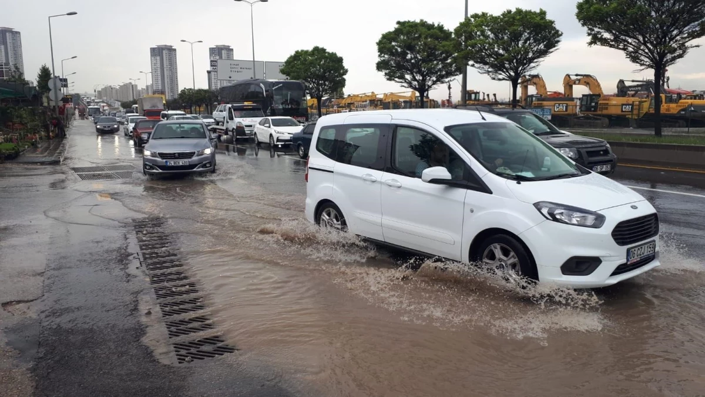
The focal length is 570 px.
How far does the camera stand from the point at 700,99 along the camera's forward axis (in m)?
36.7

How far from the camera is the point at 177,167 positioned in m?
14.2

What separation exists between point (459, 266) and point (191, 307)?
2.54 m

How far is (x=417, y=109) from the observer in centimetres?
668

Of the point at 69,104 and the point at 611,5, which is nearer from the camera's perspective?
the point at 611,5

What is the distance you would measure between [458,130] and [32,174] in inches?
560

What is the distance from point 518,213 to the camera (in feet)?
16.3

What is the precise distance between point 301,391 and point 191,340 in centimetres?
127

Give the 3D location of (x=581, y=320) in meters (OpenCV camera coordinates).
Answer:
(1.88, 1.00, 4.70)

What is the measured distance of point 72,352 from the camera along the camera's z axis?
4.37m

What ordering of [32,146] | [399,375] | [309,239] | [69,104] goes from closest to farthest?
1. [399,375]
2. [309,239]
3. [32,146]
4. [69,104]

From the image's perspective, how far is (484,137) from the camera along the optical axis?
5926 millimetres

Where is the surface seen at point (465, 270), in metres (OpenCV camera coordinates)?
(1.07, 0.69, 5.46)

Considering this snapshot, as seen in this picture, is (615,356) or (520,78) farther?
(520,78)

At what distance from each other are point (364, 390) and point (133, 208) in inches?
317

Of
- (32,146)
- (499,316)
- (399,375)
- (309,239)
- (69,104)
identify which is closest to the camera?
(399,375)

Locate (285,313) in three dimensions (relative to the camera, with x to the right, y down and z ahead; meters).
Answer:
(-0.59, 1.02, 5.11)

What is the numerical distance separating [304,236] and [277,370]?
3.74m

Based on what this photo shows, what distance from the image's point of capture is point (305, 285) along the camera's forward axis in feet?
19.3

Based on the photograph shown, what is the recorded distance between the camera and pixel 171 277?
6.23 meters

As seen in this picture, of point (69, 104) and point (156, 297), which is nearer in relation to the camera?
point (156, 297)

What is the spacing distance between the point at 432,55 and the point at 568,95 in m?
10.8

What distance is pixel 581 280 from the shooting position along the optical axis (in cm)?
480
